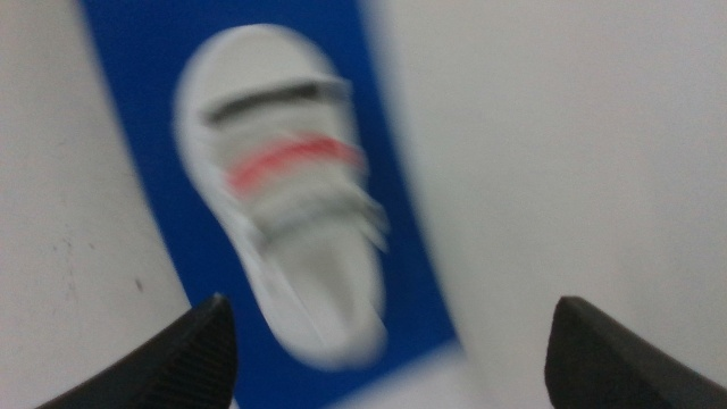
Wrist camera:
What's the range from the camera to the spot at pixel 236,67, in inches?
7.5 in.
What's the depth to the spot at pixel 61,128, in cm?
19.1 cm.
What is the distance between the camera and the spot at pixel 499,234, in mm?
237 mm.
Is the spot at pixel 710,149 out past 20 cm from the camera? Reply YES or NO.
YES.
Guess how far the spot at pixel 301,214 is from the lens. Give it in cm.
19.6 cm.
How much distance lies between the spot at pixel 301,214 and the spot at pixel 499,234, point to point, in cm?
9.7 cm.
